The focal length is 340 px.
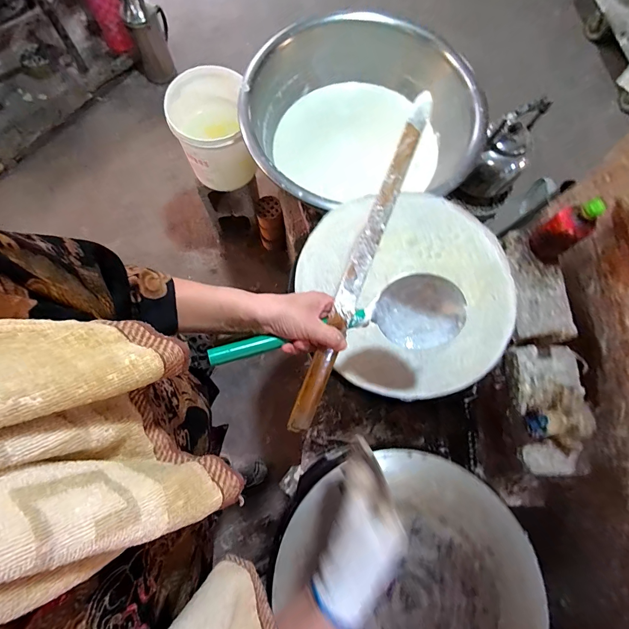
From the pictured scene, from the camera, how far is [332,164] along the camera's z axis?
112.0 centimetres

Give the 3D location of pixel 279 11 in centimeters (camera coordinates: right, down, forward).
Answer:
(-21.4, -178.9, 200.6)

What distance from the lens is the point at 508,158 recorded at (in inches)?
41.17

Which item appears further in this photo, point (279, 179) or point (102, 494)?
point (279, 179)

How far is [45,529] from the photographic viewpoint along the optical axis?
0.13m

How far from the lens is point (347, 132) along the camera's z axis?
42.95 inches

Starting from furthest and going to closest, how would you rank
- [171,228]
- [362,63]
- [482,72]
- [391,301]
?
[482,72], [171,228], [362,63], [391,301]

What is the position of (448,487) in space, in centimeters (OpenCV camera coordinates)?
(21.2, 27.4, 54.4)

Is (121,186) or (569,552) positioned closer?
(569,552)

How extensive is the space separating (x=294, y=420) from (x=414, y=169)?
36.26 inches

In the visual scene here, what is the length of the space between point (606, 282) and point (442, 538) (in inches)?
24.33

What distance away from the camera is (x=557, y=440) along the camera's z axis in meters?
0.65

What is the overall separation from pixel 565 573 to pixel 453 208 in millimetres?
982

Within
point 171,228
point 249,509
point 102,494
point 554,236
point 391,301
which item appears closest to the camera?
point 102,494

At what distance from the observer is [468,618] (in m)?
0.49

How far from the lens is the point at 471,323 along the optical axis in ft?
1.99

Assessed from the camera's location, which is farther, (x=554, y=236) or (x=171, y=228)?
(x=171, y=228)

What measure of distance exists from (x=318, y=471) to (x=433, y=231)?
1.578 ft

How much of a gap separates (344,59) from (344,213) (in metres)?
0.64

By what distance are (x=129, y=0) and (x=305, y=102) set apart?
115.0 cm

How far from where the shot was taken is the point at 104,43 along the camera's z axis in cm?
172.5

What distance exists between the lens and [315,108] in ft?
3.51

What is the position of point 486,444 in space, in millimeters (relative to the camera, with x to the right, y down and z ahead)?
(435, 330, 874)
